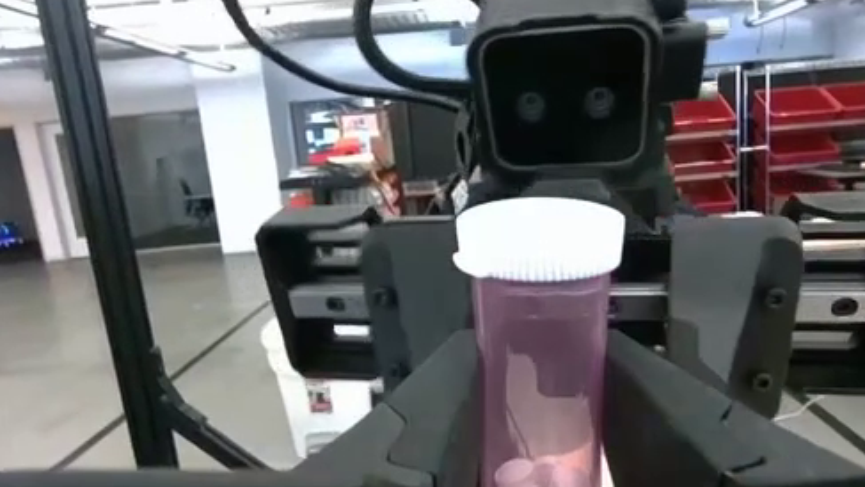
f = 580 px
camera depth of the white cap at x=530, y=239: 8.5 centimeters
